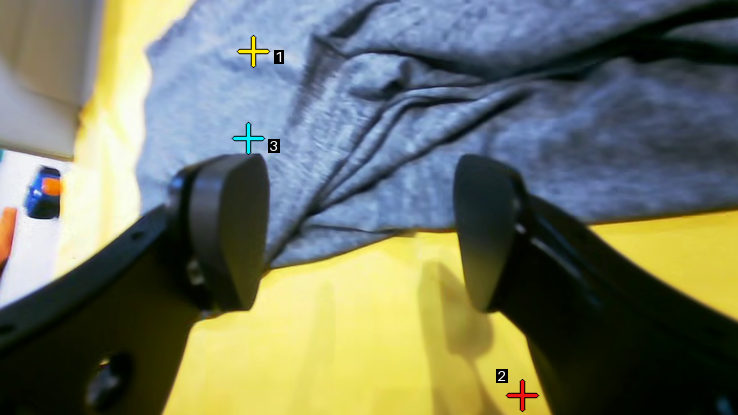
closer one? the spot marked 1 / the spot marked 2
The spot marked 2.
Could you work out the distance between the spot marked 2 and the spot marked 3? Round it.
~26 centimetres.
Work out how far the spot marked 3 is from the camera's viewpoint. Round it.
~30 centimetres.
